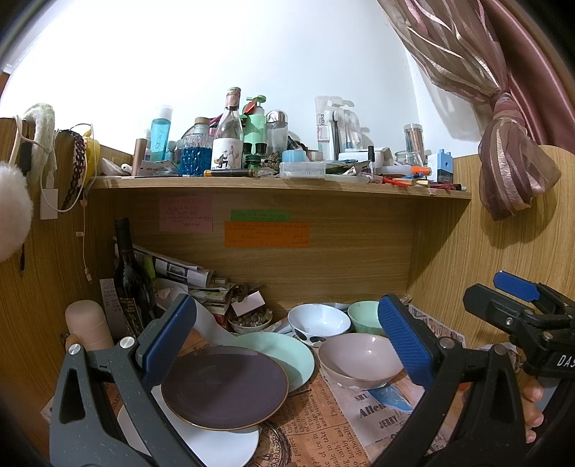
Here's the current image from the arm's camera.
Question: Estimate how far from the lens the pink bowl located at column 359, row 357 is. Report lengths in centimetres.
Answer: That's 36.2 cm.

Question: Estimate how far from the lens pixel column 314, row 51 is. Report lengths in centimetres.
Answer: That's 48.0 cm.

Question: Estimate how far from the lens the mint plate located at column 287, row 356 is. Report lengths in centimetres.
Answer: That's 39.0 cm.

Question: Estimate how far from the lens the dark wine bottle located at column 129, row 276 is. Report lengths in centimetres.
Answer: That's 28.5 cm.

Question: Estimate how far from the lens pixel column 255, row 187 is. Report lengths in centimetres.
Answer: That's 29.8 cm.

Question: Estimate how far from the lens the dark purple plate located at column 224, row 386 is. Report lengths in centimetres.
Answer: That's 27.5 cm.

